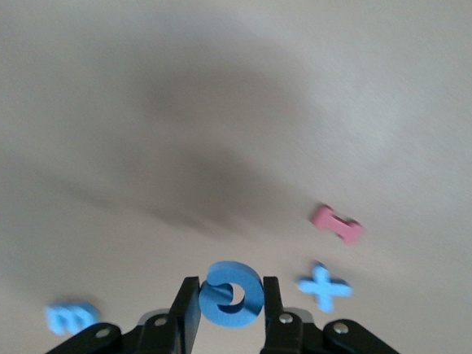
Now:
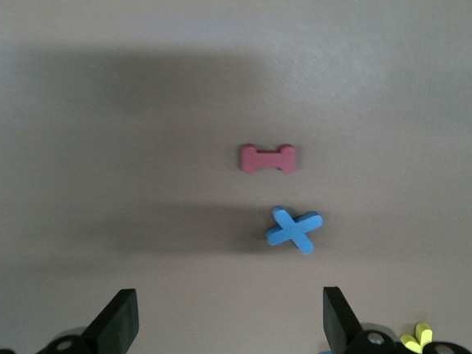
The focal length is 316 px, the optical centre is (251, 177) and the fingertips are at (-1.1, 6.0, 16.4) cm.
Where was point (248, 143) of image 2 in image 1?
[328, 206]
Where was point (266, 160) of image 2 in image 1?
[335, 225]
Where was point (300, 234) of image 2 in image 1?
[327, 293]
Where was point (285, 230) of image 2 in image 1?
[317, 285]
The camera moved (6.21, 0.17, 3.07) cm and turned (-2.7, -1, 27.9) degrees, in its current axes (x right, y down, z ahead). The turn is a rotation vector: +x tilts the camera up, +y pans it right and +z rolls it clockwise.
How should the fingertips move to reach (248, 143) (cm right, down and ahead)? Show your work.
Same point in image 1: (328, 206)
Lens distortion: small
With the camera's turn undone = (328, 206) rotated by (2.7, 1, -27.9) degrees = (335, 151)
Shift in x = 335 - 248 = 87 px
Pixels from centre = 335 - 251 = 84 px
Depth = (focal length * move right - pixels from centre * move ahead) / shift = (316 * 6.21 - 84 * 3.07) / 87 = (1962.36 - 257.88) / 87 = 1704.48 / 87 = 19.6 cm
Right of the camera = (x - centre x) * depth / focal length = (248 - 251) * 19.6 / 316 = -0.2 cm
Down from the camera = (y - centre y) * depth / focal length = (143 - 177) * 19.6 / 316 = -2.1 cm
Offset = (right, down, depth) - fingertips = (-0.2, -2.1, 19.6) - (-1.1, 6.0, 16.4) = (0.9, -8.1, 3.2) cm
Is that point where the fingertips would close? no
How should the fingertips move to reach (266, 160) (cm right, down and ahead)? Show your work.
Same point in image 1: (335, 225)
Lens distortion: small
With the camera's turn undone = (335, 225) rotated by (2.7, 1, -27.9) degrees = (350, 164)
Shift in x = 350 - 266 = 84 px
Pixels from centre = 350 - 251 = 99 px
Depth = (focal length * move right - pixels from centre * move ahead) / shift = (316 * 6.21 - 99 * 3.07) / 84 = (1962.36 - 303.93) / 84 = 1658.43 / 84 = 19.7 cm
Right of the camera = (x - centre x) * depth / focal length = (266 - 251) * 19.7 / 316 = 0.9 cm
Down from the camera = (y - centre y) * depth / focal length = (160 - 177) * 19.7 / 316 = -1.1 cm
Offset = (right, down, depth) - fingertips = (0.9, -1.1, 19.7) - (-1.1, 6.0, 16.4) = (2.0, -7.1, 3.3) cm
Is that point where the fingertips would close? no
